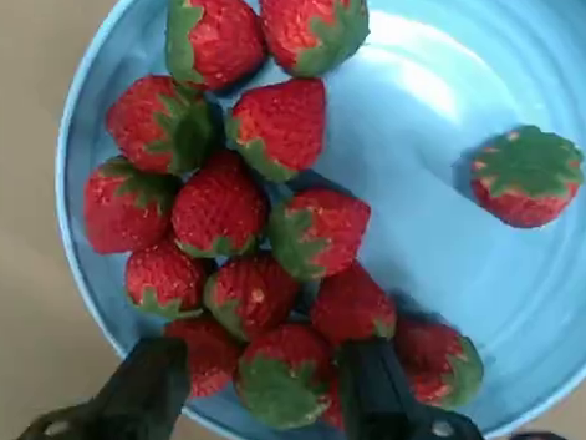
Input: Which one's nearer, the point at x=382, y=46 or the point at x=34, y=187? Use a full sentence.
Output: Between the point at x=382, y=46 and the point at x=34, y=187, the one that comes first in depth is the point at x=382, y=46.
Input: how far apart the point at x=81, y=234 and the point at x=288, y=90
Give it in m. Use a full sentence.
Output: A straight line from the point at x=81, y=234 to the point at x=288, y=90 would be 0.089 metres long.
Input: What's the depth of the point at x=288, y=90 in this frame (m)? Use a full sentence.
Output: In this image, the depth of the point at x=288, y=90 is roughly 0.147 metres.
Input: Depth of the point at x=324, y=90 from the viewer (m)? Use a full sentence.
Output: From where the picture was taken, the point at x=324, y=90 is about 0.155 metres away.
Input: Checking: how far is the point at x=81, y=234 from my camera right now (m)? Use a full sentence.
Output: The camera is separated from the point at x=81, y=234 by 0.170 metres.
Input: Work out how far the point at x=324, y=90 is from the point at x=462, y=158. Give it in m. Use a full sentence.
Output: A string stretched from the point at x=324, y=90 to the point at x=462, y=158 would measure 0.055 metres.
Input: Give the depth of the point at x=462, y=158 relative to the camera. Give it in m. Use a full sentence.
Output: The estimated depth of the point at x=462, y=158 from the camera is 0.169 metres.
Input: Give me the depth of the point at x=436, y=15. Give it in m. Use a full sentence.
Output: The point at x=436, y=15 appears at a camera distance of 0.152 metres.
